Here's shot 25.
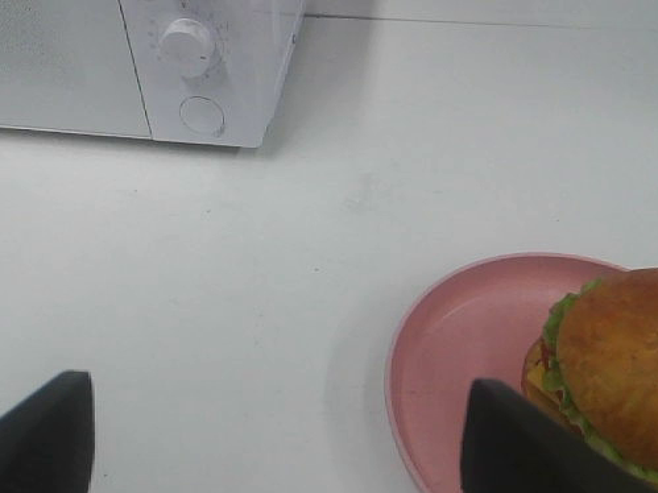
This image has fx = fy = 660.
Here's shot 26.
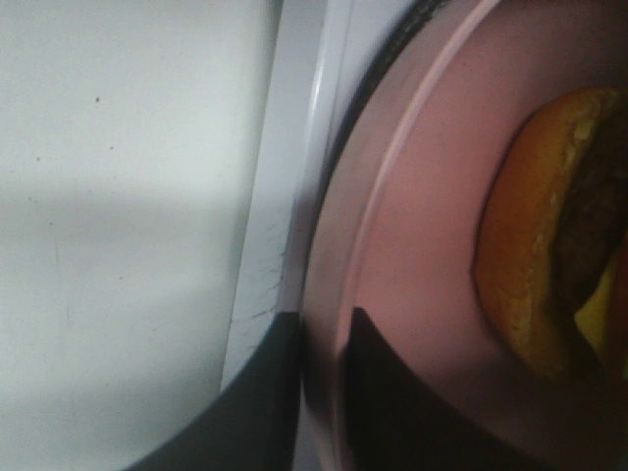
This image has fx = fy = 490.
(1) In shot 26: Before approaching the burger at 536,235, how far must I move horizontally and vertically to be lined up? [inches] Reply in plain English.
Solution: Shift 2.9 inches to the right and 0.3 inches up.
